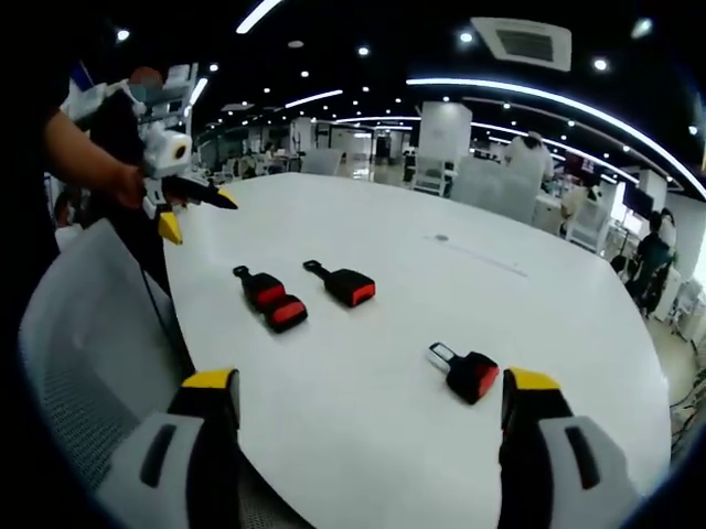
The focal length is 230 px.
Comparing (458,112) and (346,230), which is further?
(458,112)

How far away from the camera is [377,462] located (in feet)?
0.484

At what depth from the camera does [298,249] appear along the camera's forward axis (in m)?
0.495

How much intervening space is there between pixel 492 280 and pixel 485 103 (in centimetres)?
577.0

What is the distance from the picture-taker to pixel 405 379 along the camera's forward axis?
229mm

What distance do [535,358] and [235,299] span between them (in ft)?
1.510

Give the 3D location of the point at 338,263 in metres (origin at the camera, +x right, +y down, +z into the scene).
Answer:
(-0.044, -0.012, 0.448)

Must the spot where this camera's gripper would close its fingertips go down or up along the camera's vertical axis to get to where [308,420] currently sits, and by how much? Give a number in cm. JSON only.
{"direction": "down", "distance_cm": 7.9}

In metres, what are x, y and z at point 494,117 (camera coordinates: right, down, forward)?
(3.499, -4.004, 4.363)

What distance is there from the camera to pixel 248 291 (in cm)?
30.9

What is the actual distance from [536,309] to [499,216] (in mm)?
761

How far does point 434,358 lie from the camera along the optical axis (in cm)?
25.5

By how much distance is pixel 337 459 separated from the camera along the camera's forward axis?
0.149 metres

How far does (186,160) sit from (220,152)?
6705mm

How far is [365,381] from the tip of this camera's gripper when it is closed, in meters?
0.115

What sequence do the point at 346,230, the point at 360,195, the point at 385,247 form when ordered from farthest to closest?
the point at 360,195 > the point at 346,230 > the point at 385,247

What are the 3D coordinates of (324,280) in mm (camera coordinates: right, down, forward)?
(-57, 17, 365)

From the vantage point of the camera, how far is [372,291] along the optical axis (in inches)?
13.66

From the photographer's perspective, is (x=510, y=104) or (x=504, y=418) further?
(x=510, y=104)

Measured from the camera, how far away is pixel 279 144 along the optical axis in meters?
5.719

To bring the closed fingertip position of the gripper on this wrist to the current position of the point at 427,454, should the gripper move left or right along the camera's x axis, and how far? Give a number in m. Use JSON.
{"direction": "right", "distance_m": 0.055}

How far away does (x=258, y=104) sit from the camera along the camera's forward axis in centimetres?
478.8

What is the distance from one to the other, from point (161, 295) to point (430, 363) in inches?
17.43

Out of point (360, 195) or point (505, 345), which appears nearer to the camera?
point (505, 345)

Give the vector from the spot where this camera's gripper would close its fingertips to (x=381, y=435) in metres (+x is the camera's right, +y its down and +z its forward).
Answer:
(0.014, 0.089, 0.046)

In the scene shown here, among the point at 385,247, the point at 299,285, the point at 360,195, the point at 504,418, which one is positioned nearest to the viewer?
the point at 504,418

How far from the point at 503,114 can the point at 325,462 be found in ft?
21.820
